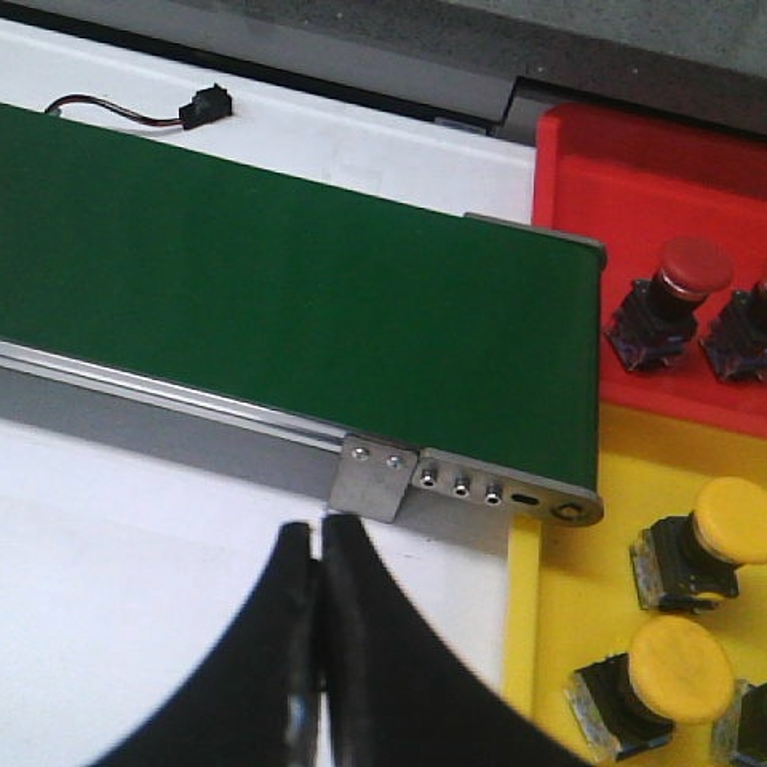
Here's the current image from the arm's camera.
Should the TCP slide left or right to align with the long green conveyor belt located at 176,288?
Left

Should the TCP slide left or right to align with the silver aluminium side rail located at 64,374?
Left

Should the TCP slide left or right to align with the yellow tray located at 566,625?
Right

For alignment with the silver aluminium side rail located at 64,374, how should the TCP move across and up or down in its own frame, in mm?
115 millimetres to the left and 58 millimetres down

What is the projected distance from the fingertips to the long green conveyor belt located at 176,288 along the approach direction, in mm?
About 271 millimetres

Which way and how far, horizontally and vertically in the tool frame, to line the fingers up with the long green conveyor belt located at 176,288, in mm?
68 millimetres to the left and 27 millimetres down

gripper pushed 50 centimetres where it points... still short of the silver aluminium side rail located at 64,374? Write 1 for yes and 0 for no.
0

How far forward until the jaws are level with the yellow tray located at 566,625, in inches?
About 8.0 inches

